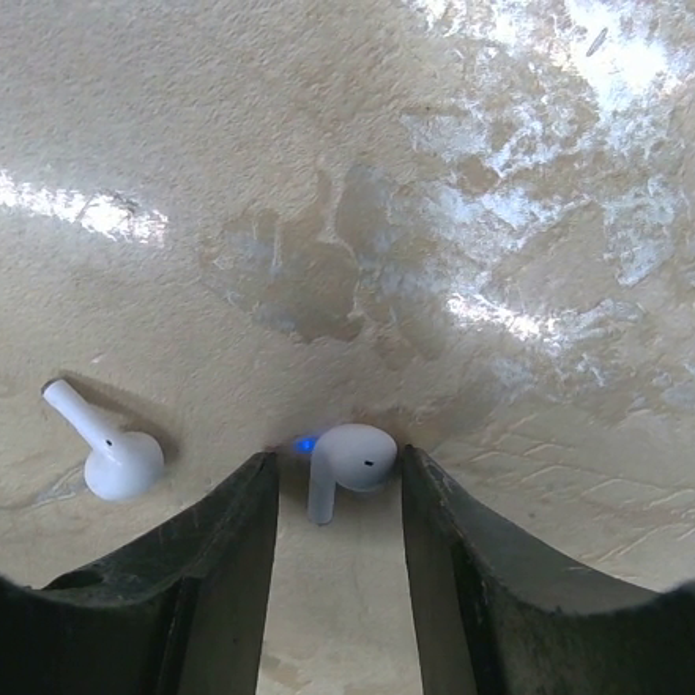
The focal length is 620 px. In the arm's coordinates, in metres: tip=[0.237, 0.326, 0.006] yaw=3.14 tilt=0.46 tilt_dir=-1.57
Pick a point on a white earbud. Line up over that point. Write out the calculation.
White earbud: at (353, 456)
Spot straight below the gripper: (334, 462)
Error right in the image ≈ 0.005 m
Error up in the image ≈ 0.002 m
Image right, in the arm's axes = (cos(yaw), sin(yaw)) = (cos(3.14), sin(3.14)) = (-1.000, 0.002)
Image up, in the arm's axes = (-sin(yaw), cos(yaw)) = (-0.002, -1.000)
Move = error right × image right + error up × image up = 0.005 × (-1.000, 0.002) + 0.002 × (-0.002, -1.000) = (-0.005, -0.002) m
New position = tip + move = (0.237, 0.326) + (-0.005, -0.002) = (0.232, 0.324) m
Length of the move = √((-0.005)² + (-0.002)²) = 0.005 m
Lined up before moving (within 0.02 m)? 0.005 < 0.02, so yes
